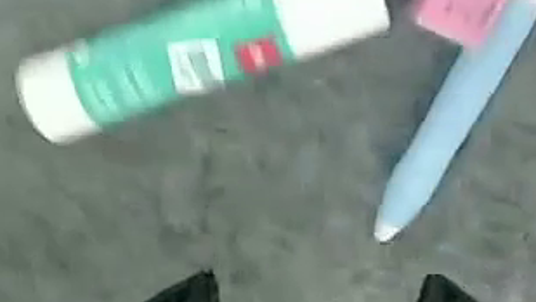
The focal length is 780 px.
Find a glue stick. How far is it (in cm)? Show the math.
Pixel: (309, 7)
Opposite edges: (187, 4), (217, 87)
Apparent size = √((217 - 187)² + (87 - 4)²) = 88 px
Actual size ≈ 1.9 cm
Depth = focal length × actual size / apparent size = 780 × 1.9 / 88 = 16.8 cm
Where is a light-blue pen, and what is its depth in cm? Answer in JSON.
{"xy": [479, 72], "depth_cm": 18.0}
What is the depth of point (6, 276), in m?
0.209
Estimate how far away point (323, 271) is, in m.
0.211
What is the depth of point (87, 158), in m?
0.196
